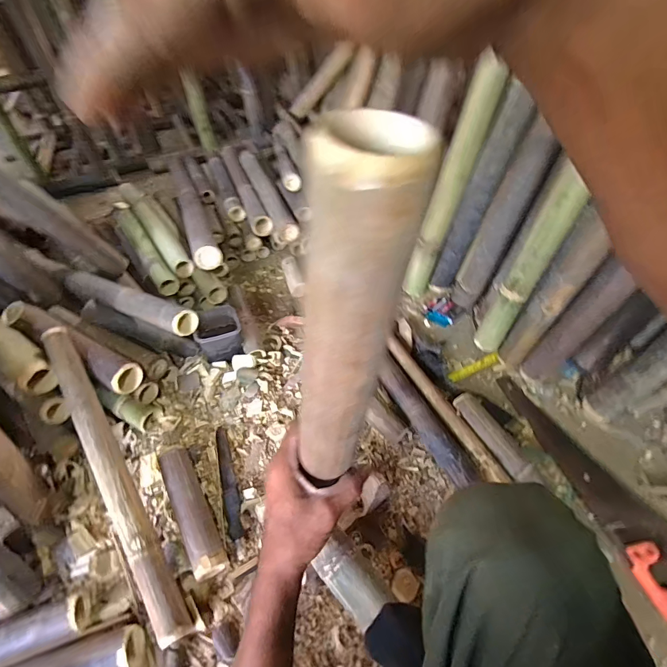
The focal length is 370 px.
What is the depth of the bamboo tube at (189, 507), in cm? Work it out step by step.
Edge pixels: (168, 449), (212, 577)
True span across the line of sight ≈ 26.8 cm
Apparent span = sqrt((212 - 168)^2 + (577 - 449)^2) = 135 px
Depth = focal length * true span / apparent span = 370 * 26.8 / 135 = 73.5 cm
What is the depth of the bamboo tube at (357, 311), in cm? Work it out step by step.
Edge pixels: (338, 109), (328, 485)
True span across the line of sight ≈ 25.8 cm
Apparent span = sqrt((338 - 328)^2 + (485 - 109)^2) = 376 px
Depth = focal length * true span / apparent span = 370 * 25.8 / 376 = 25.4 cm
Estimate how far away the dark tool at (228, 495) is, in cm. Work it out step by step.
Edge pixels: (225, 429), (237, 548)
True span across the line of sight ≈ 25.4 cm
Apparent span = sqrt((237 - 225)^2 + (548 - 429)^2) = 120 px
Depth = focal length * true span / apparent span = 370 * 25.4 / 120 = 78.3 cm
